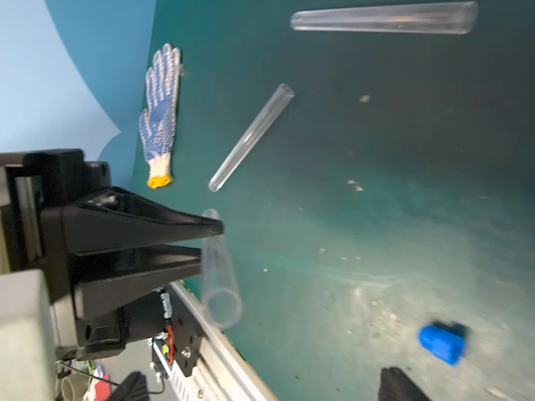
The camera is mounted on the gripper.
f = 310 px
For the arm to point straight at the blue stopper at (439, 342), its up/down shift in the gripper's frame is 2.0 inches down.
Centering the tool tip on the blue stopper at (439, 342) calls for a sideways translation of 4.1 inches to the right.
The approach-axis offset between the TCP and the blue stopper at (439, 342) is 2.6 inches.
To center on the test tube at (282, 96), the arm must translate right.
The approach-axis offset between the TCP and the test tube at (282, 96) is 9.9 inches.
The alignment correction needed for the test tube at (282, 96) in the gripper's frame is 0.8 inches to the right and 2.1 inches up.
